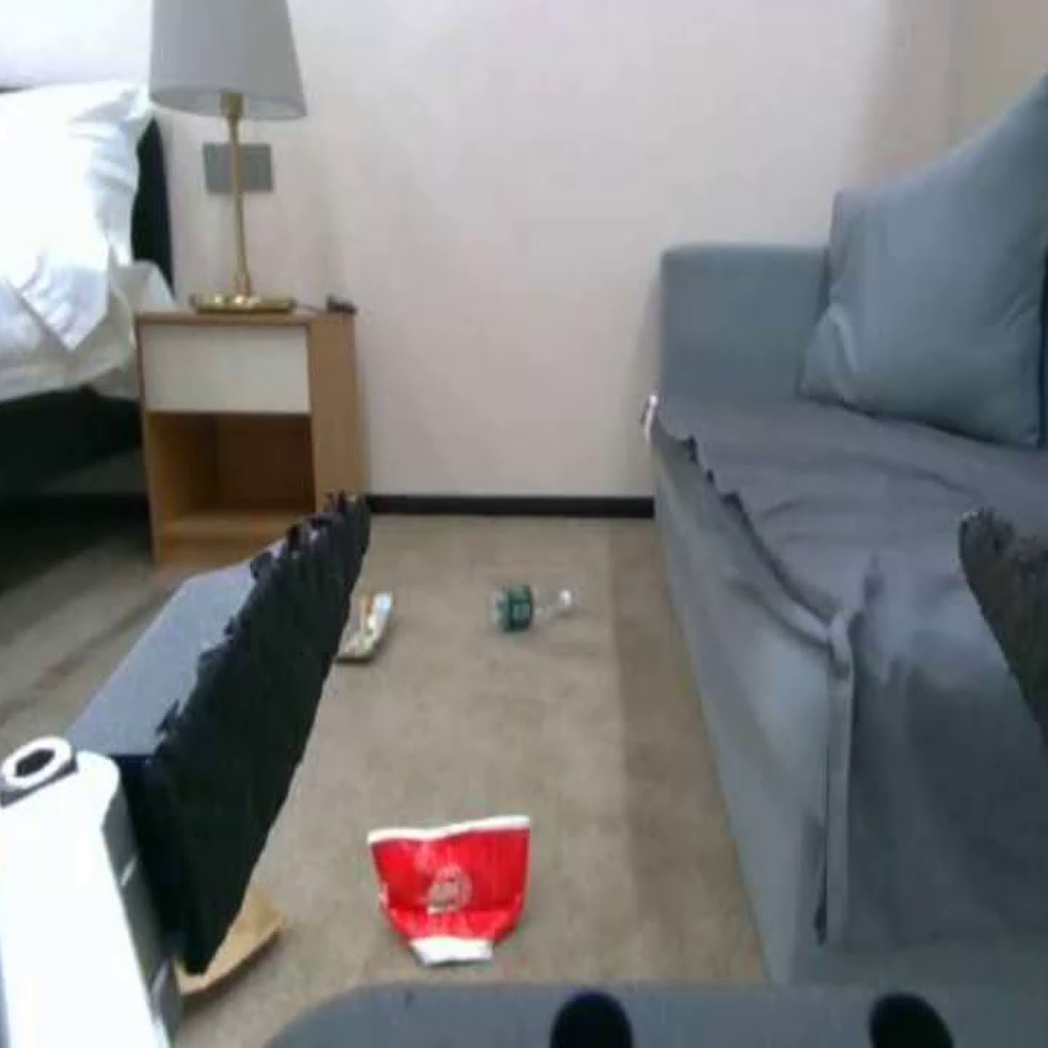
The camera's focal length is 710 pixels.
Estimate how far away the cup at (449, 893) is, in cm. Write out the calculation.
Real size: about 15.2 cm
Opposite edges: (382, 901), (528, 884)
Size in the image = sqrt((528 - 382)^2 + (901 - 884)^2) = 147 px
Depth = focal length * real size / size in the image = 710 * 15.2 / 147 = 73.4 cm
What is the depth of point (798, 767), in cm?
56.6
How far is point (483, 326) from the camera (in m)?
1.978
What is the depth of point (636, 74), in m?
1.870
